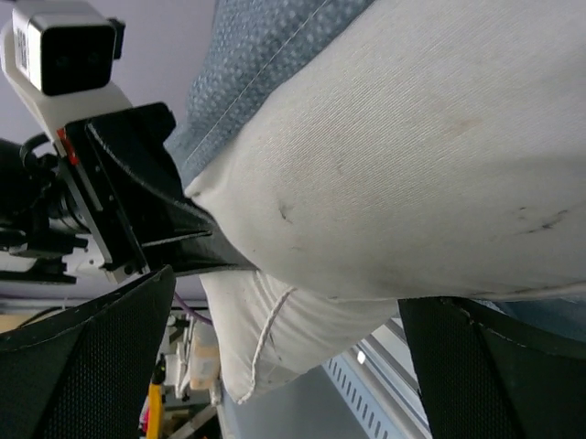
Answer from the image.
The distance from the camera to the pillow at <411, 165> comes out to 75 millimeters.
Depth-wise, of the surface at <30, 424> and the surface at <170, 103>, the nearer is the surface at <30, 424>.
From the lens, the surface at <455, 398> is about 95 millimeters away.
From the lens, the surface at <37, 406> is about 67 millimeters away.
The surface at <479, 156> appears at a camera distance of 68 millimeters.
